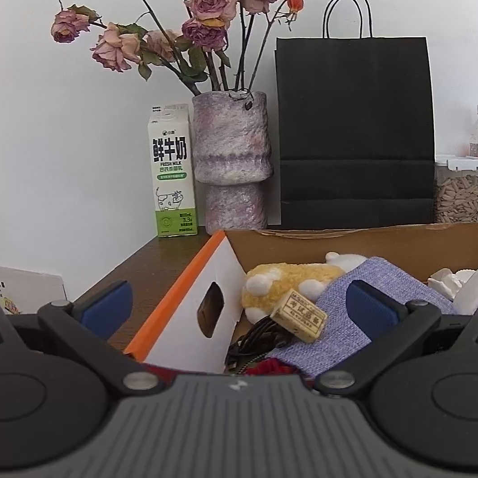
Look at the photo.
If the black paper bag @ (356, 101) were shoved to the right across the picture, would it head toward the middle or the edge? The edge
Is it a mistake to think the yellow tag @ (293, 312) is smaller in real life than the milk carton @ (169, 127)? No
